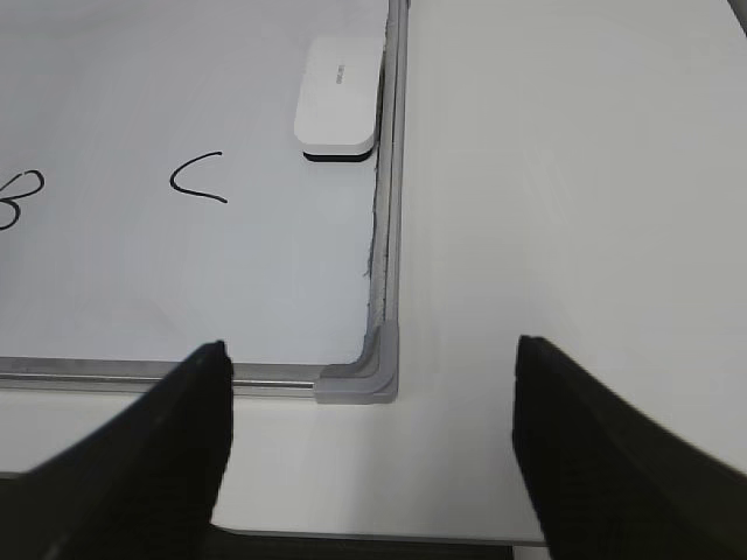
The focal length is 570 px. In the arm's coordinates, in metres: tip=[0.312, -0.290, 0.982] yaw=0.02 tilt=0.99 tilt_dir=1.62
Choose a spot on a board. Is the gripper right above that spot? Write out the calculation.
Board: pixel (280, 257)
Spot straight below the gripper: (384, 524)
Gap right in the picture ~ -0.068 m
Gap up in the picture ~ 0.173 m
Picture right, in the arm's axes = (cos(yaw), sin(yaw)) = (cos(0.02), sin(0.02)) = (1.000, 0.020)
Picture up, in the arm's axes = (-sin(yaw), cos(yaw)) = (-0.020, 1.000)
Move = gap right * picture right + gap up * picture up = -0.068 * (1.000, 0.020) + 0.173 * (-0.020, 1.000) = (-0.071, 0.172) m
Target = tip + move = (0.312, -0.290) + (-0.071, 0.172) = (0.241, -0.118) m
Distance to move = sqrt((-0.071)**2 + 0.172**2) = 0.186 m
Lined up (within 0.02 m)? 0.186 >= 0.02, so no
